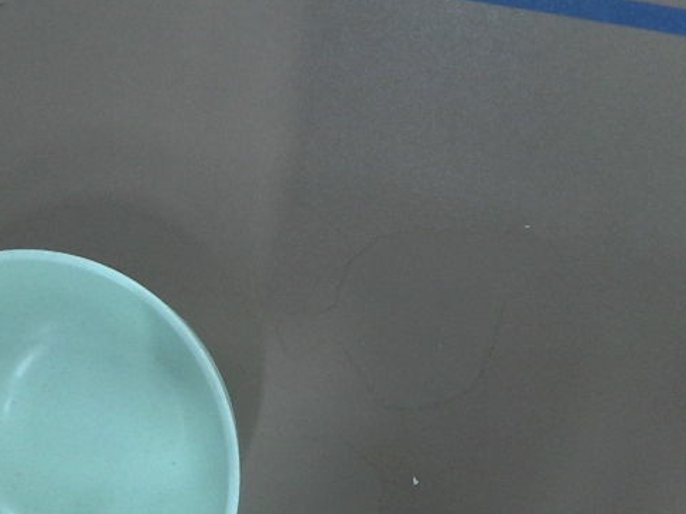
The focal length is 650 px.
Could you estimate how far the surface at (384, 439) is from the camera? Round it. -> The surface at (384, 439) lies at roughly 0.25 metres from the camera.
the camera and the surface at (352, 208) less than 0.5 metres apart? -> yes
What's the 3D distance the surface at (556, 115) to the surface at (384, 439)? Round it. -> As the crow flies, the surface at (556, 115) to the surface at (384, 439) is 0.14 metres.
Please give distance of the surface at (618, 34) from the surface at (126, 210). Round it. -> From the surface at (618, 34) to the surface at (126, 210) it is 0.20 metres.
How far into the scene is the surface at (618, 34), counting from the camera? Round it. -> The surface at (618, 34) lies at roughly 0.25 metres from the camera.
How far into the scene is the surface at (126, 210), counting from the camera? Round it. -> From where the picture was taken, the surface at (126, 210) is about 0.25 metres away.
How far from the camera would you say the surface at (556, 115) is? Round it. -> From the viewpoint of this photo, the surface at (556, 115) is 0.25 metres away.
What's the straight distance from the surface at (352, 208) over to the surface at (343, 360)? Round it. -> The surface at (352, 208) and the surface at (343, 360) are 0.06 metres apart.
